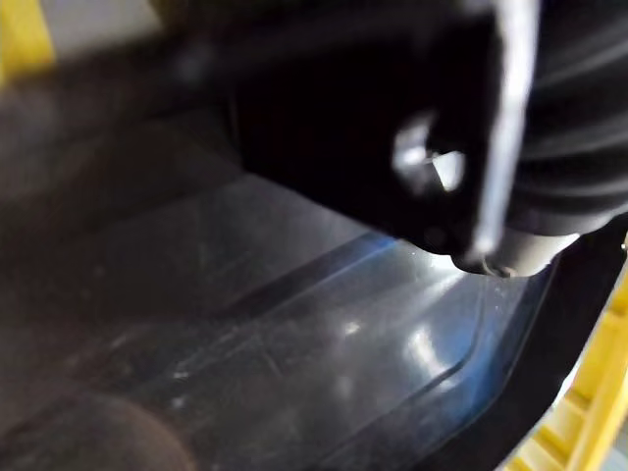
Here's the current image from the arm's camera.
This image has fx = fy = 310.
From the viewpoint of this photo, the surface at 209,320 is 0.098 m away.
From the viewpoint of this photo, the surface at 164,270 is 0.089 m away.
From the viewpoint of this photo, the surface at 527,218 is 0.064 m away.
From the viewpoint of this photo, the surface at 191,347 is 0.097 m away.
